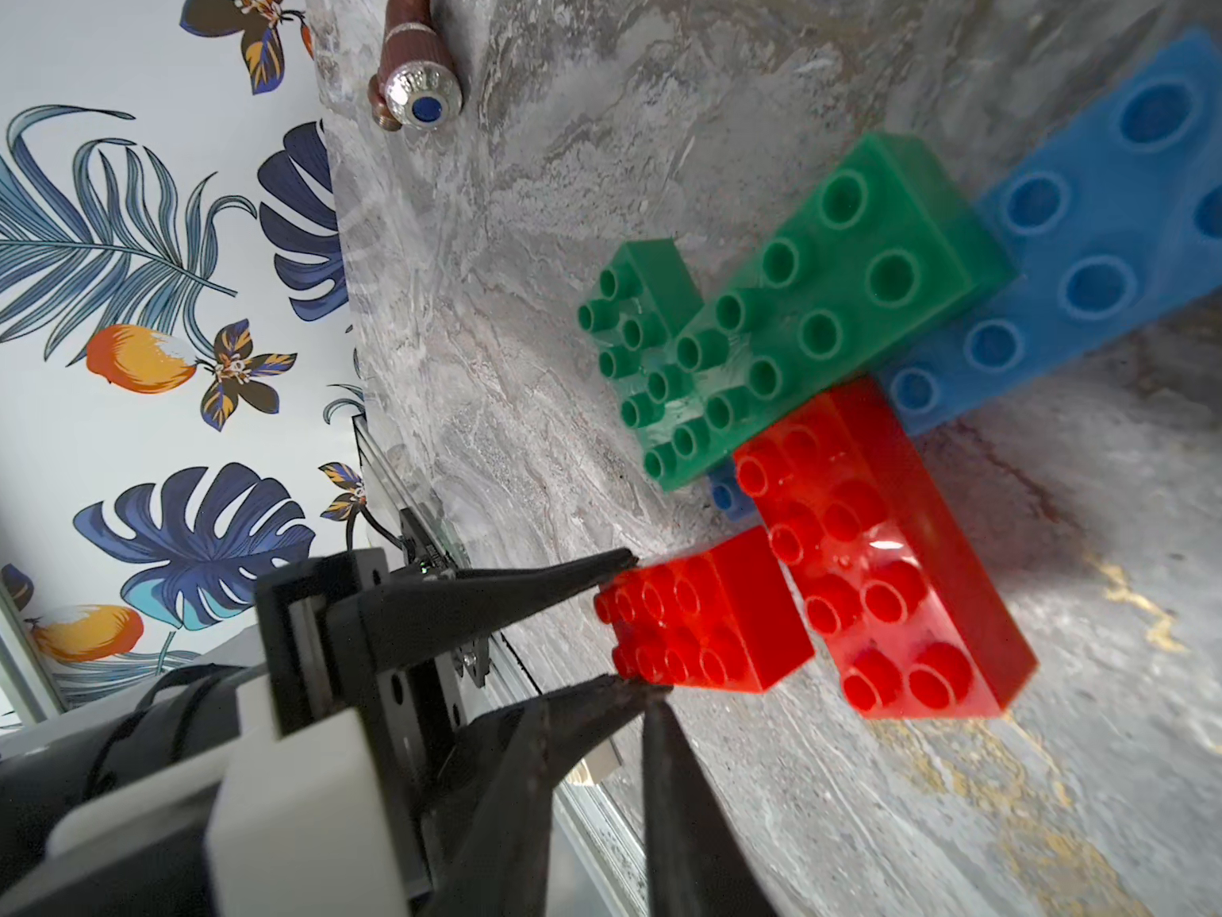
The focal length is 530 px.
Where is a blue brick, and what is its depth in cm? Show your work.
Position in the image: (1177, 190)
Endpoints: (1045, 143), (1137, 327)
Size in pixels = √((1137 − 1045)² + (327 − 143)²) = 206 px
True size ≈ 3.1 cm
Distance = focal length × true size / size in pixels = 530 × 3.1 / 206 = 8.0 cm
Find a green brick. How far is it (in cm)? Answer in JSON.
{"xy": [881, 260], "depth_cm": 9.0}
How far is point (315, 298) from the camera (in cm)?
64.0
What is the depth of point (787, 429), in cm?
11.3
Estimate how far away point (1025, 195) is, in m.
0.09
